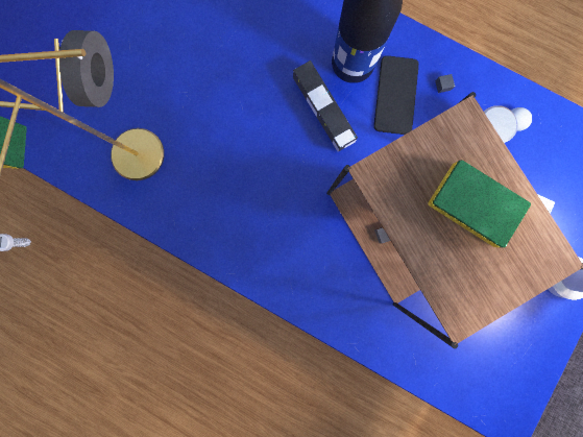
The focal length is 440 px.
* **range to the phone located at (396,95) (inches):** 34.2
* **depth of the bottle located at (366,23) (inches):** 25.1
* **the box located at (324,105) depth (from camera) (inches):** 32.7
